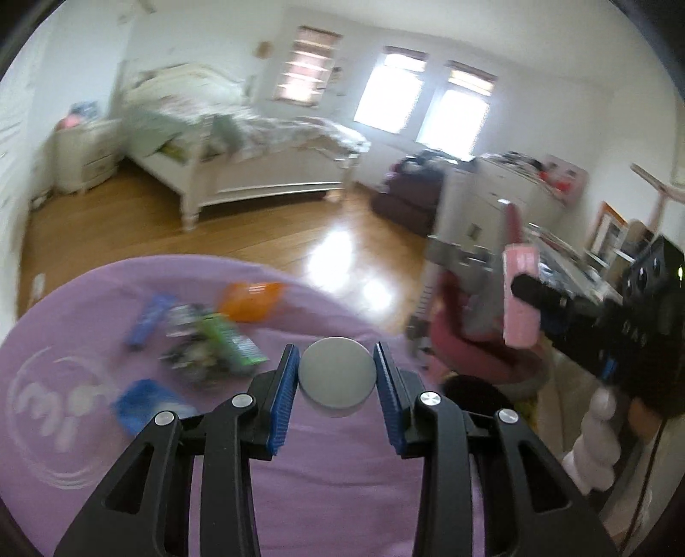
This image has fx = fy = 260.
**At what distance from the camera does the surface at (351, 202) appear? Roughly is fine.**
around 2.9 meters

**If I'm looking through this camera, how far away is the surface at (287, 98)? Roughly is fine.**
around 3.3 meters

**What's the distance to the surface at (155, 163) from the camera position? Roughly is fine.**
around 1.5 meters

**Report the point-to-point distance between the surface at (351, 202) and the surface at (159, 294). Roughly is fine.**
around 2.8 meters

**Distance between the surface at (446, 118) and the surface at (287, 98) please
Roughly is fine.**
around 2.4 meters

**What's the distance from my viewpoint to the surface at (446, 118)? Roughly is fine.**
around 2.7 meters

**How far is the surface at (345, 429) from where the picture was taken? Roughly is fine.**
around 0.2 meters

